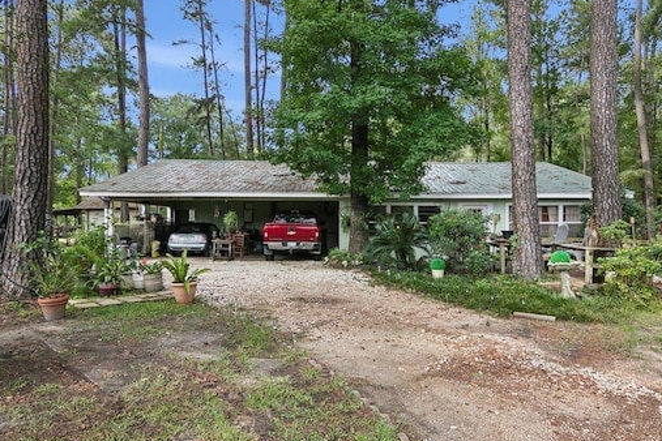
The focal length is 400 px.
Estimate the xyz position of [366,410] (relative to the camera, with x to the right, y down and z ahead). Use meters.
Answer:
(0.26, 1.36, 2.84)

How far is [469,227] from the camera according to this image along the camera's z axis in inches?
348

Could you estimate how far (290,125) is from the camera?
418 inches

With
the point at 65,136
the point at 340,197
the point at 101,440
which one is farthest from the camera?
the point at 65,136

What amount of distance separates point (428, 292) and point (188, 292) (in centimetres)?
415

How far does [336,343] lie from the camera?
4542 mm

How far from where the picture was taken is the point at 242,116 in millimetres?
28682

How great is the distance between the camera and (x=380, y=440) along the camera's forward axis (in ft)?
7.92

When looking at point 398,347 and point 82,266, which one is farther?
point 82,266

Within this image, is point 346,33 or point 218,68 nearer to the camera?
point 346,33

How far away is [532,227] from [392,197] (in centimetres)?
472

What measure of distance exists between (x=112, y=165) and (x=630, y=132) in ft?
116

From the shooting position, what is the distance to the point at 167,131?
2978 cm

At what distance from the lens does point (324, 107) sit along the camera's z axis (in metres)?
10.1

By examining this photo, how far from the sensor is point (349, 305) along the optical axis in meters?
6.52

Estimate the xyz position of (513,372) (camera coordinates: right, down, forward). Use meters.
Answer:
(1.67, 1.39, 3.57)

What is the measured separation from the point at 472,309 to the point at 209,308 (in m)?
4.03

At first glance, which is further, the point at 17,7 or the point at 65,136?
the point at 65,136

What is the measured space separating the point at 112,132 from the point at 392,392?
19537mm

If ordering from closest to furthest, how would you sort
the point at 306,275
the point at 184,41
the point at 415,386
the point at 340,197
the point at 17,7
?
the point at 415,386
the point at 17,7
the point at 306,275
the point at 340,197
the point at 184,41

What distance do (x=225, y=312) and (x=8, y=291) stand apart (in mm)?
3415

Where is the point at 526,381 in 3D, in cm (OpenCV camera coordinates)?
(169, 139, 336)

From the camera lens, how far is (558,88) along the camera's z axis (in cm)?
2022
